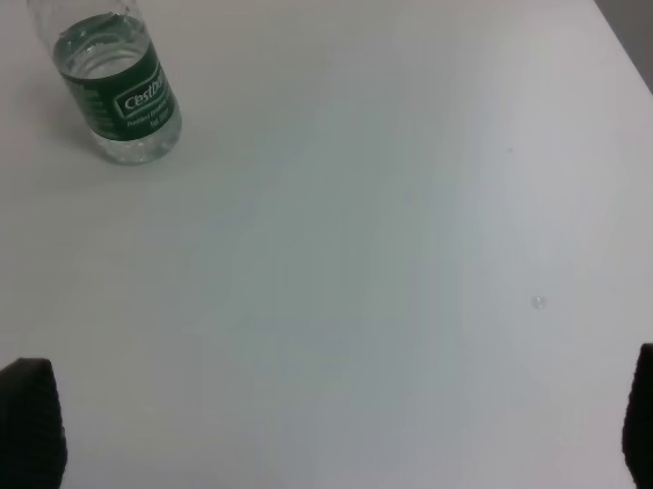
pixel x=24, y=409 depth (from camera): 105 millimeters.
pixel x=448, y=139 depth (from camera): 472 millimeters.
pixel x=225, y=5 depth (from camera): 579 millimeters.
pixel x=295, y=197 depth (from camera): 451 millimeters.
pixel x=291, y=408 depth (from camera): 366 millimeters.
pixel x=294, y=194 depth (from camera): 453 millimeters.
